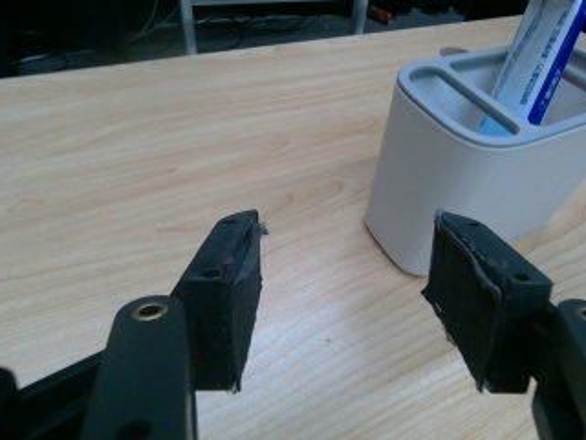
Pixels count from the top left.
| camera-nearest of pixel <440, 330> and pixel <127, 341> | pixel <127, 341> |
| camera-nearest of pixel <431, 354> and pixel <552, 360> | pixel <552, 360> |
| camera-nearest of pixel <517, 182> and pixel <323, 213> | pixel <517, 182> |
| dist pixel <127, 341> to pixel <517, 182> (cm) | 21 |
